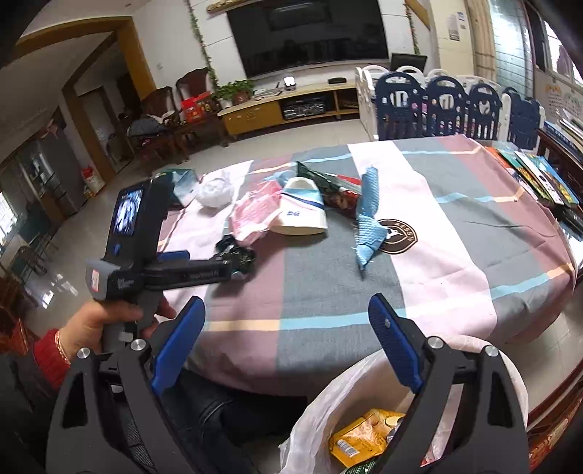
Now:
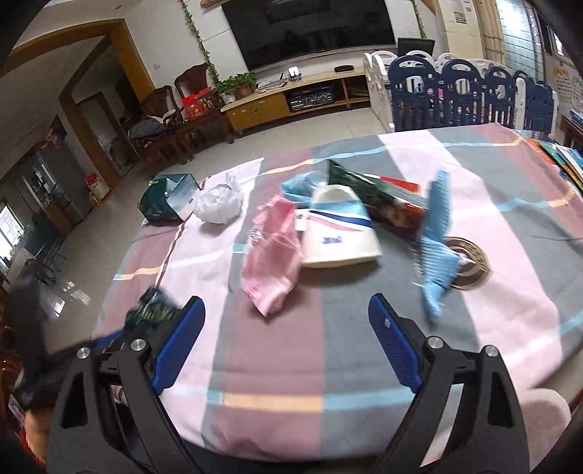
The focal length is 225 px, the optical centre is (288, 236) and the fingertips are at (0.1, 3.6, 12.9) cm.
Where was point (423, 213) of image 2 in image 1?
[357, 197]
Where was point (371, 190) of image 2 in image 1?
[324, 182]
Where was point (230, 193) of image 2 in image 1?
[225, 185]
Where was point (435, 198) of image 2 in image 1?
[366, 186]
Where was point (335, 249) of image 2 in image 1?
[294, 220]
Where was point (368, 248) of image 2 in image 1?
[318, 222]
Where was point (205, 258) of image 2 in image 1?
[202, 232]
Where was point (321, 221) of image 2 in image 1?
[287, 199]
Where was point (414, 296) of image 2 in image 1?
[351, 256]
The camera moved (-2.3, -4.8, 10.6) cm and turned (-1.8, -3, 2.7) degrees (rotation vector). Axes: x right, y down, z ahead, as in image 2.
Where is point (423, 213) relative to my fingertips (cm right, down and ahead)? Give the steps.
In image 1: (357, 197)
Lens distortion: too large to triangulate
Estimated depth ≈ 20.0 cm
Right of the camera ≈ 13.9 cm
Down from the camera ≈ -2.4 cm
Offset = (right, down, depth) - fingertips = (13.9, -2.4, 20.0) - (0.1, 3.6, 12.9) = (13.8, -6.0, 7.1) cm
Between the fingers? no
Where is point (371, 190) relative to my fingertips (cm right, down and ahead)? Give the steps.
In image 1: (324, 182)
Lens distortion: too large to triangulate
Estimated depth ≈ 23.8 cm
Right of the camera ≈ 9.3 cm
Down from the camera ≈ -5.2 cm
Offset = (right, down, depth) - fingertips = (9.3, -5.2, 23.8) - (0.1, 3.6, 12.9) = (9.2, -8.8, 10.9) cm
Between the fingers? no
